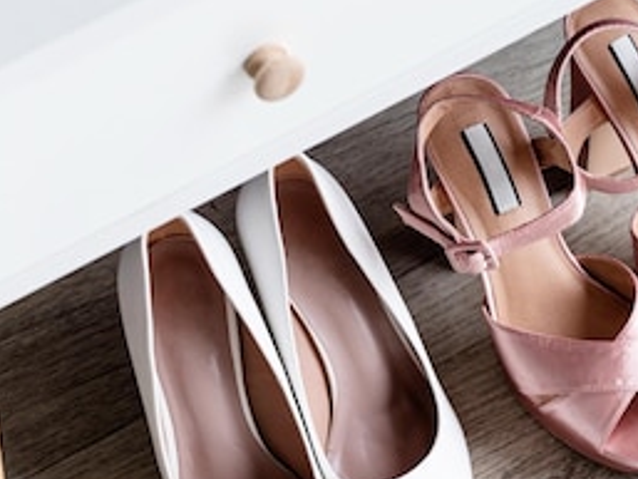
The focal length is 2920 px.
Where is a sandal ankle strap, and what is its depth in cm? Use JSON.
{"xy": [443, 207], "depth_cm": 153.9}
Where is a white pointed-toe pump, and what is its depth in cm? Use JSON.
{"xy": [232, 443], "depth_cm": 149.1}
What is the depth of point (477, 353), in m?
1.565
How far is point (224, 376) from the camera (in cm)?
150.5
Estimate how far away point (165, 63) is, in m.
1.237
